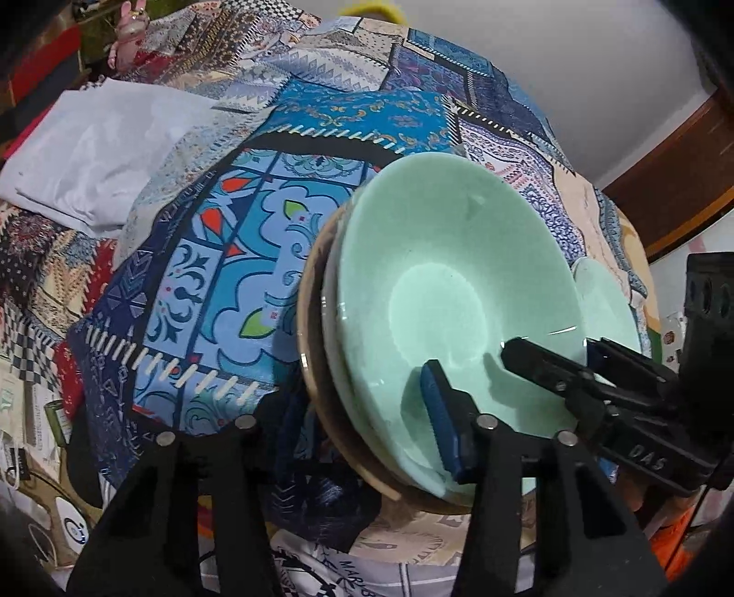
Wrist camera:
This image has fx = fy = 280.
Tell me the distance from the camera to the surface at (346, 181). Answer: 17.4 centimeters
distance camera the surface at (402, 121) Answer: 22.9 centimeters
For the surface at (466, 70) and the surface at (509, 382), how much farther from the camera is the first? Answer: 38.1 centimeters
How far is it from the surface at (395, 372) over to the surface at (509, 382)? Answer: 6.9 centimeters
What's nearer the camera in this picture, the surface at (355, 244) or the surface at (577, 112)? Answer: the surface at (355, 244)
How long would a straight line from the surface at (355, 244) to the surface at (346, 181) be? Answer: 10.7 centimeters
